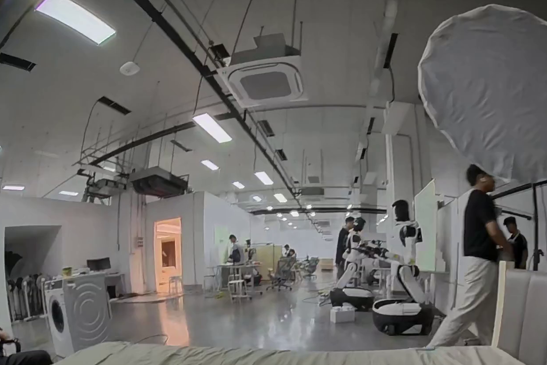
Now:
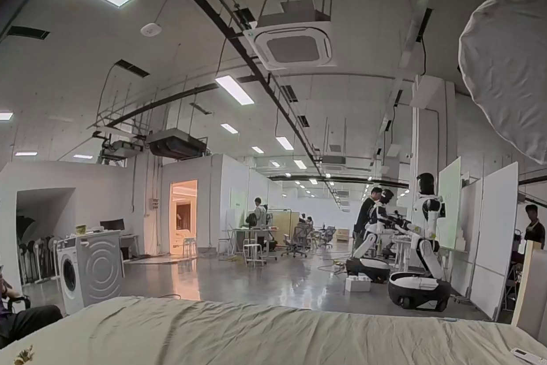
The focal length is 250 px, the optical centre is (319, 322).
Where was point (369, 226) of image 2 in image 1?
[347, 256]
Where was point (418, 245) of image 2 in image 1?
[398, 272]
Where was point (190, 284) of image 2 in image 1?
[178, 322]
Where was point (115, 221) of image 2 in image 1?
[101, 260]
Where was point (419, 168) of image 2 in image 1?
[395, 194]
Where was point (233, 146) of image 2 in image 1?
[214, 182]
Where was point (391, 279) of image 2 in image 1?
[374, 308]
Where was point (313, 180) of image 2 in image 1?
[294, 212]
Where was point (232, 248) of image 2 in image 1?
[217, 284]
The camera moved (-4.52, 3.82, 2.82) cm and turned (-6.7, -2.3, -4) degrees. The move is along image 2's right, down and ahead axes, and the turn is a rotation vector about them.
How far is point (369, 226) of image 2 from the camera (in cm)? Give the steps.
In image 1: (347, 256)
Lens distortion: small
Corrected for the turn = (347, 256) rotated by (6.7, 2.3, 4) degrees = (364, 226)
Disparity in x = 364 - 369 = -5 px, too small to triangulate
Depth ≈ 369.0 cm
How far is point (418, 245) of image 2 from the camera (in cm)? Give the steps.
In image 1: (398, 272)
Lens distortion: too large to triangulate
Depth ≈ 261.2 cm
